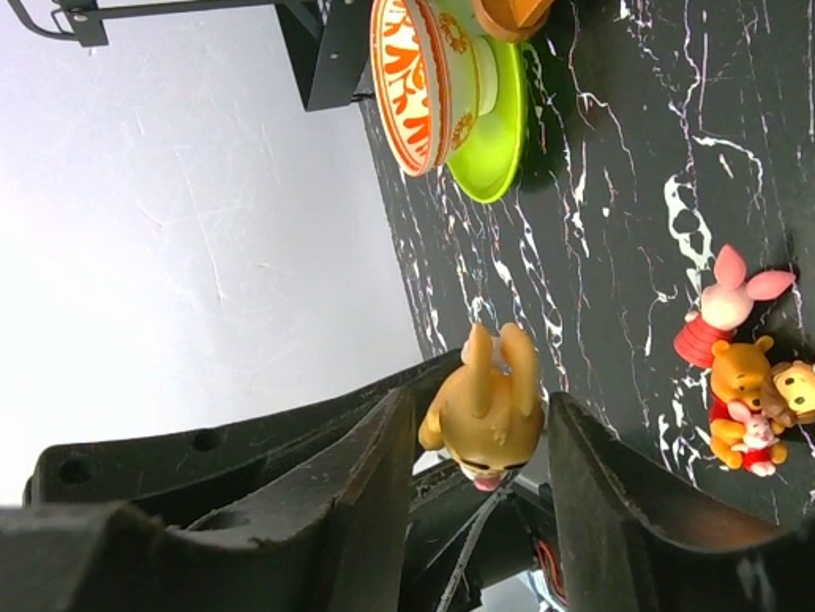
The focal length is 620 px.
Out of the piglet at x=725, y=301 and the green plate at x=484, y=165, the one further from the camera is the green plate.
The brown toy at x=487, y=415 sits 13 cm from the camera.
